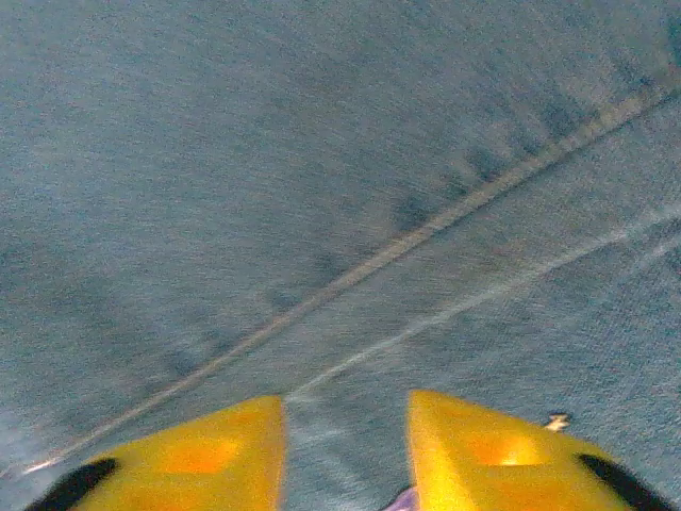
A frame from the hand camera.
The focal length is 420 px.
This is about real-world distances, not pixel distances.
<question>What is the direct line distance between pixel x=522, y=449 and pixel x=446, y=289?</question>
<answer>5.8cm.</answer>
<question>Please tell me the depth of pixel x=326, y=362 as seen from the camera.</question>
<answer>13.7cm.</answer>
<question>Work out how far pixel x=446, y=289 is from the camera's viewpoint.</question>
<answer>12.3cm.</answer>
